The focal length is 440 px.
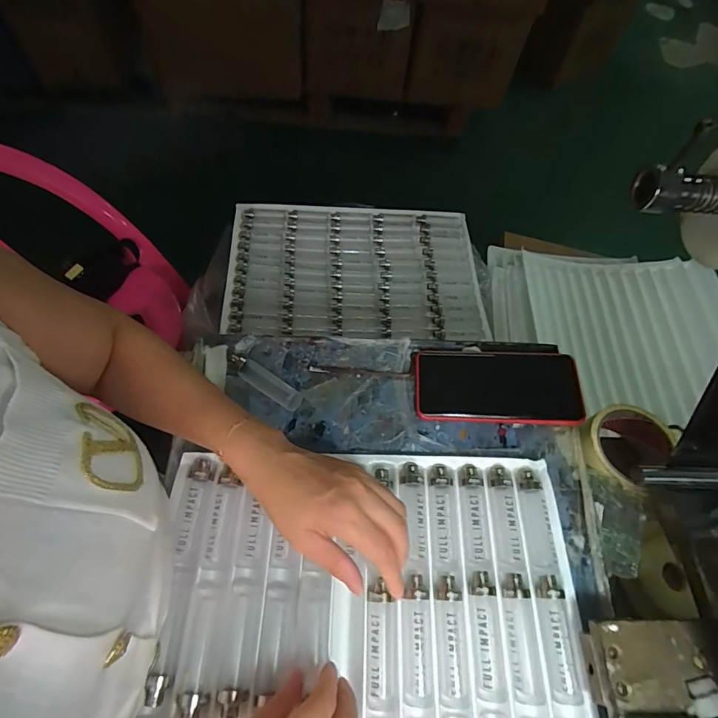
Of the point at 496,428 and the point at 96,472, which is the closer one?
the point at 96,472

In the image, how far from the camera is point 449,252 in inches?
33.97

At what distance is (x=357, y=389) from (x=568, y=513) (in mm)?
227

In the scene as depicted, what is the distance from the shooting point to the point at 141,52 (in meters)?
1.570

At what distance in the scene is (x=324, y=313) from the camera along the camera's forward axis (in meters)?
0.770

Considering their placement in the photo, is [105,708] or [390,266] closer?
[105,708]

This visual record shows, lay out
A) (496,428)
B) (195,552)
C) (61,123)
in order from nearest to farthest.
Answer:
(195,552) → (496,428) → (61,123)

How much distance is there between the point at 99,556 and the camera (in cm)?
23.1

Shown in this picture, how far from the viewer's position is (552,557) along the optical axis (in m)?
0.362

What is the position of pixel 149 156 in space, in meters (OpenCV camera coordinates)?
(-0.912, -0.883, 1.902)

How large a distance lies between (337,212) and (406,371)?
1.759 ft

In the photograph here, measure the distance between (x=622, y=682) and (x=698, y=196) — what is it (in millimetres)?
311

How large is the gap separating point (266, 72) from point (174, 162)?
0.638m

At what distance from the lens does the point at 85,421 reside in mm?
249

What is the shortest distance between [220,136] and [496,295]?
148.4 cm

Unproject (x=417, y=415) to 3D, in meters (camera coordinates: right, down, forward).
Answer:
(0.058, 0.056, 0.434)

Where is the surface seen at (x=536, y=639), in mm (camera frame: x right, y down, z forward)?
(137, 217, 337)

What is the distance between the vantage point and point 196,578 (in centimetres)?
35.6

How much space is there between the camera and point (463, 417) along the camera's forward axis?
43.1 centimetres

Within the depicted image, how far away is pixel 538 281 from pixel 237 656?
80.1cm

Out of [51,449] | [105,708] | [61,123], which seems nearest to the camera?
[51,449]

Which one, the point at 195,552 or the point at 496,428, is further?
the point at 496,428

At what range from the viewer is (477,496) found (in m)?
0.379
